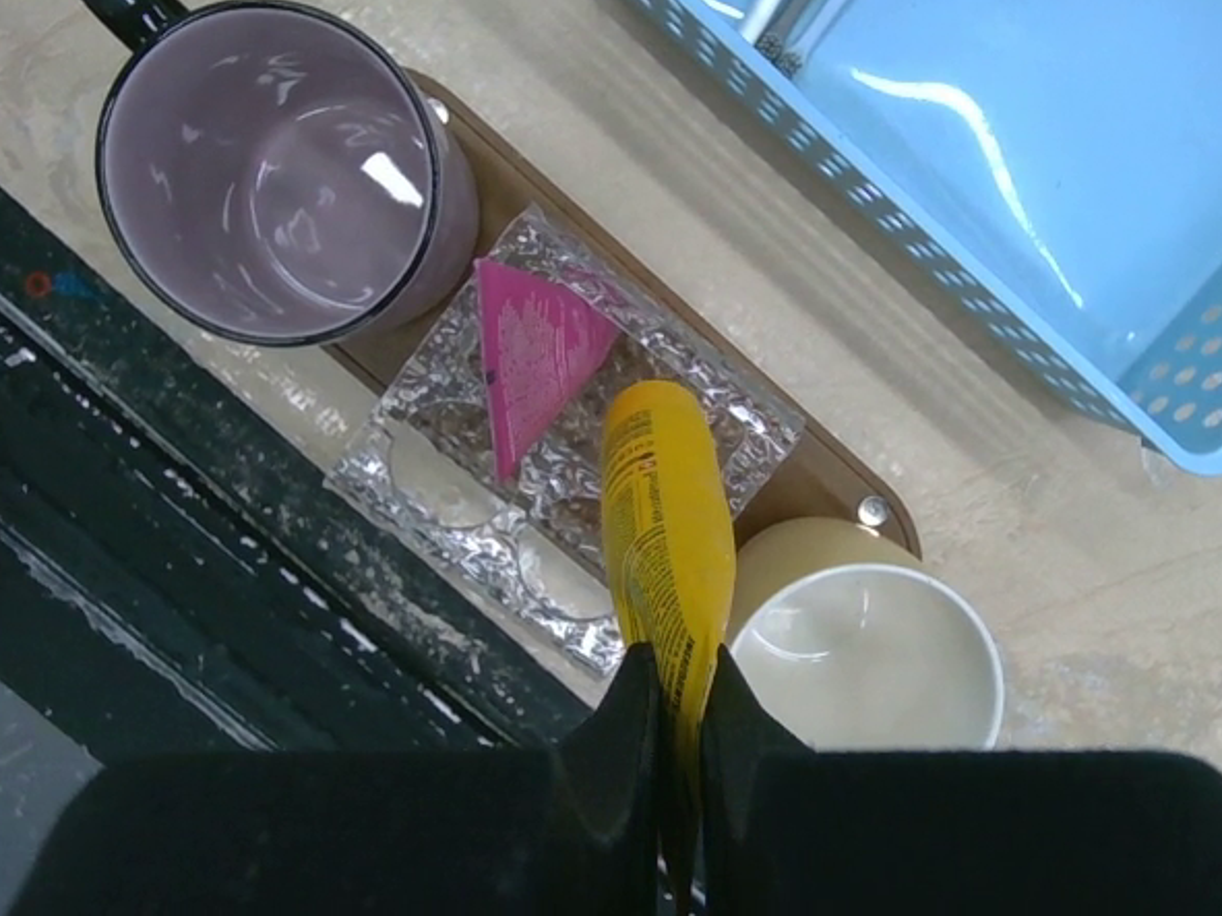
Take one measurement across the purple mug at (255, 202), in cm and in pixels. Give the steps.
Physical size ≈ 8.9 cm
Opposite edges: (224, 338), (302, 4)
Size in pixels = √((302 − 224)² + (338 − 4)²) = 343 px
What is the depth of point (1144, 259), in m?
0.362
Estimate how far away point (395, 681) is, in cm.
36.9
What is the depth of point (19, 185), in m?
0.337
